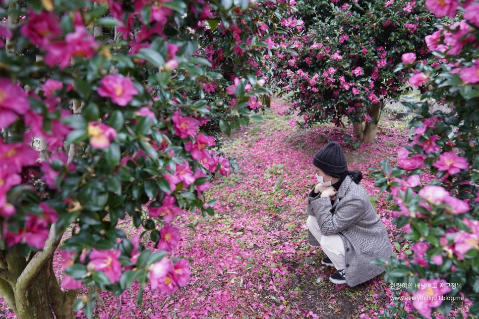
how long is the crouching woman actually, not in the image
Answer in m.
=> About 0.91 meters, I think.
The tree trunk at (372, 124) — how wide is it in reality? Answer in m.
=> I'd put it at 0.14 meters.
What distance is the crouching woman from the camera at? Answer in m.
=> It's roughly 2.36 meters from the lens.
distance camera the black knit beanie
Answer in m.
=> It's about 2.40 meters away.
Determine the physical width of the black knit beanie. Answer in m.
=> Probably around 0.20 meters.
Which is closest to the camera between the beige trousers and the tree trunk at (372, 124)?
=> Closer: the beige trousers
